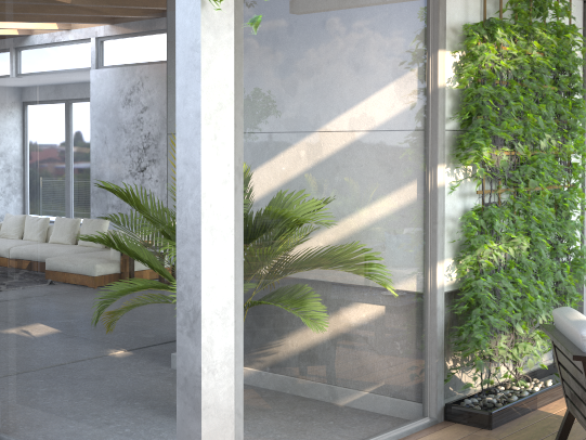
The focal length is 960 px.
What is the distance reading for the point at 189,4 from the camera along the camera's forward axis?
157 inches

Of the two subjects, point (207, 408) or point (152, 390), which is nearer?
point (207, 408)

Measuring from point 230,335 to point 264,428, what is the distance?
22.4 inches

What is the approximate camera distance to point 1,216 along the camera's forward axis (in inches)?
200

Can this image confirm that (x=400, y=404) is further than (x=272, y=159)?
Yes

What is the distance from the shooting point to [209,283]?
4062mm

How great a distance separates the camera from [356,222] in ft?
16.4

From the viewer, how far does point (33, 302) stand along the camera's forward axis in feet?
16.2

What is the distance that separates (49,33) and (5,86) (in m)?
0.45

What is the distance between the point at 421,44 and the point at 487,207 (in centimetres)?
102

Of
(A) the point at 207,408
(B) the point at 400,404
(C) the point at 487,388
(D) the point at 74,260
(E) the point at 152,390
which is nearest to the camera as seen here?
(A) the point at 207,408

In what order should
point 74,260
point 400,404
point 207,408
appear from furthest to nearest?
point 400,404 > point 74,260 > point 207,408

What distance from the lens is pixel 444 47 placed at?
551 cm

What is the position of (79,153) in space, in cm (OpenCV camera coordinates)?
(-104, -33, 463)

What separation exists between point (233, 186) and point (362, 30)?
4.28ft

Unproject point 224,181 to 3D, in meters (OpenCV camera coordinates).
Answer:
(-0.29, -0.17, 4.10)

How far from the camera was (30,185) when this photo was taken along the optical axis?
4890 millimetres

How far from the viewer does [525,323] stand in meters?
6.14

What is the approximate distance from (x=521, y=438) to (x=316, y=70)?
7.63 feet

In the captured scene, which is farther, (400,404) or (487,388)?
(487,388)

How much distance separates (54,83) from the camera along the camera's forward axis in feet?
15.5

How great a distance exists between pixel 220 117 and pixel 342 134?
968mm

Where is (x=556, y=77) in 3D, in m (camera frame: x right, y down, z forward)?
(1.72, -0.94, 6.41)
